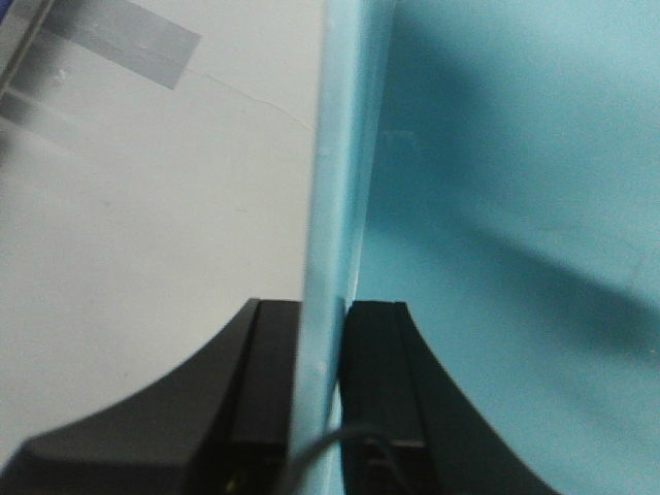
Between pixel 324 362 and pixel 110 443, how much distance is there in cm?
3.4

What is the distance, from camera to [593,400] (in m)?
0.176

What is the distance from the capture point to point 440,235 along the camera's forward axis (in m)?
0.179

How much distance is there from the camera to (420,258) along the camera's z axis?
0.181 meters

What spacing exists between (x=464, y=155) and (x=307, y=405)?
0.119 m

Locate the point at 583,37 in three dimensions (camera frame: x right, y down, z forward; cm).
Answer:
(8.4, -6.0, 16.3)

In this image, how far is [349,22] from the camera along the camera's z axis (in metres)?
0.175

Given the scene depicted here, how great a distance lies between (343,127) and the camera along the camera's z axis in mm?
130

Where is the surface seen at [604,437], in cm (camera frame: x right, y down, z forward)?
(9.9, 7.3, 17.6)

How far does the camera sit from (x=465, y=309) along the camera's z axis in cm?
18.1

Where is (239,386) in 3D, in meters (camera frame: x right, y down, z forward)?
(-0.013, 0.026, 0.084)

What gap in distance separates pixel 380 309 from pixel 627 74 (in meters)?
0.122

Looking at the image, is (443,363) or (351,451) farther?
(443,363)

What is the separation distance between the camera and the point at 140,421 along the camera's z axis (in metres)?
0.067

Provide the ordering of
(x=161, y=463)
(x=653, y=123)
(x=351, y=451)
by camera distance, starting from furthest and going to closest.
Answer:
(x=653, y=123), (x=351, y=451), (x=161, y=463)

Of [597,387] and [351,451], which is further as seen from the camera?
[597,387]

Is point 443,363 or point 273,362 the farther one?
point 443,363

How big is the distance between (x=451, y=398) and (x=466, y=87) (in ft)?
0.389

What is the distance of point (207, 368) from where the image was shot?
8.4cm

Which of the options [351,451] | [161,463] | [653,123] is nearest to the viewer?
[161,463]

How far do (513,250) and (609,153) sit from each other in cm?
4.3

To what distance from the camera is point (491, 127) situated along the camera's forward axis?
6.67 inches

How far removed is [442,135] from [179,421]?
134 millimetres
